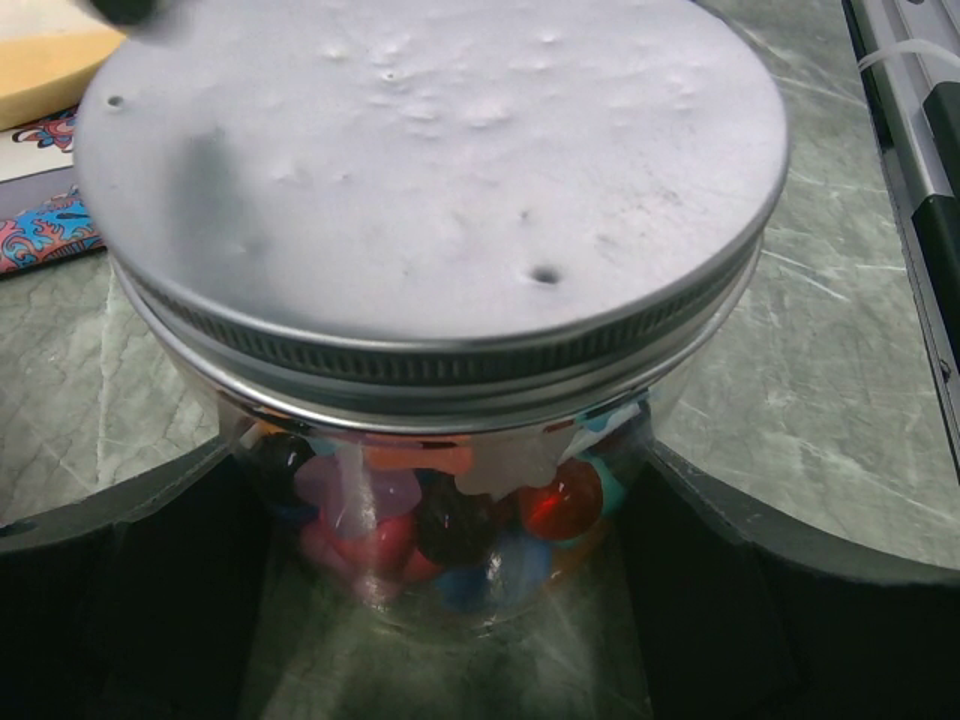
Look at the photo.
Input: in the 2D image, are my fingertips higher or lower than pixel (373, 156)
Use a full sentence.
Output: The fingertips are lower in the 2D image.
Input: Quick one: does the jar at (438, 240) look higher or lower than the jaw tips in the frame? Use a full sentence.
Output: In the frame, the jar at (438, 240) appears higher than the jaw tips.
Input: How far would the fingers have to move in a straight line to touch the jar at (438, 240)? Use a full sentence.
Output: Distance from the claw tips to the jar is estimated at 9.9 cm.
